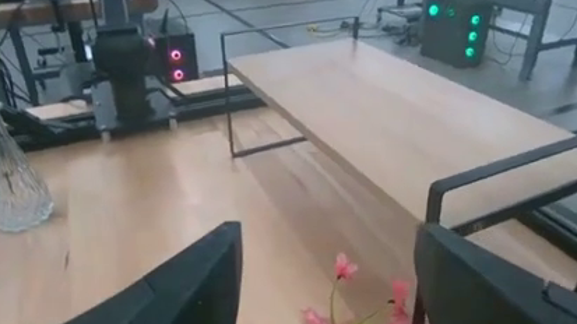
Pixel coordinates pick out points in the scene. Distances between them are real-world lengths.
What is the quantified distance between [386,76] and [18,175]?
0.440 metres

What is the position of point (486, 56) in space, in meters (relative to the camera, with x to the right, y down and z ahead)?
(1.598, -0.849, 3.639)

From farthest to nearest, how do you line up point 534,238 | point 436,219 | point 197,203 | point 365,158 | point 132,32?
point 132,32 > point 197,203 > point 534,238 > point 365,158 > point 436,219

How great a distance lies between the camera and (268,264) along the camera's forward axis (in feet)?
1.556

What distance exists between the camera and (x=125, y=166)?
2.158 ft

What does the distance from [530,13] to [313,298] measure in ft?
11.585

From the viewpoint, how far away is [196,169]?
0.646m

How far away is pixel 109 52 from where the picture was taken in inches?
26.95

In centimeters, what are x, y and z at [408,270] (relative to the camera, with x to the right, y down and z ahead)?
(12.3, 11.1, 46.4)

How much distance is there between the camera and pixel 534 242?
496 mm

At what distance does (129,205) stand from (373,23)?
3952 millimetres

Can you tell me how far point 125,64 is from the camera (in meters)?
0.703

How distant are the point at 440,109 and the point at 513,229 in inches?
7.18

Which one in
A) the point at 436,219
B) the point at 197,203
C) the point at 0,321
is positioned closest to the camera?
the point at 436,219

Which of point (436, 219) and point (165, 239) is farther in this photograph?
point (165, 239)

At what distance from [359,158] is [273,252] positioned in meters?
0.176

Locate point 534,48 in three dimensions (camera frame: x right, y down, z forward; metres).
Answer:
(1.796, -0.831, 3.289)

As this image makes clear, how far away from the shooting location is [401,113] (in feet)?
1.453

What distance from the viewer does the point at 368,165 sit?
0.358 metres

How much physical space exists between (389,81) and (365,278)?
22.1 centimetres

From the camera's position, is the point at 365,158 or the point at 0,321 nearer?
the point at 365,158

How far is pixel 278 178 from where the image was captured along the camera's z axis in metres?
0.624
